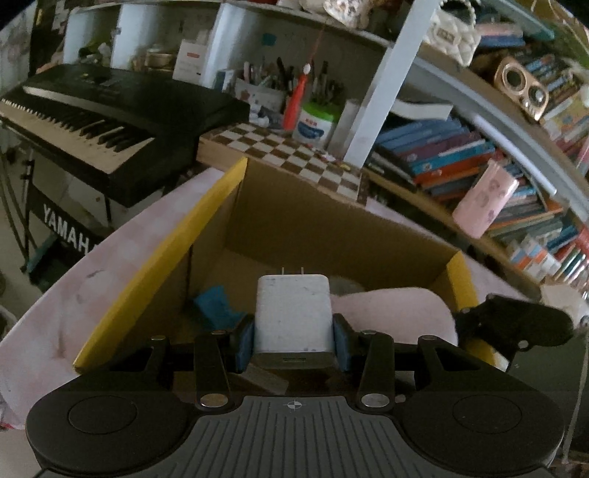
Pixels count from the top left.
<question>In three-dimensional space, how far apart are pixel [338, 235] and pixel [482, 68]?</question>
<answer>about 0.482 metres</answer>
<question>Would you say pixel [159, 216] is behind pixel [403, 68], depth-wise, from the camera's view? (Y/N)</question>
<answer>N</answer>
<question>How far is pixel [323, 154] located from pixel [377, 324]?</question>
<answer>about 0.404 metres</answer>
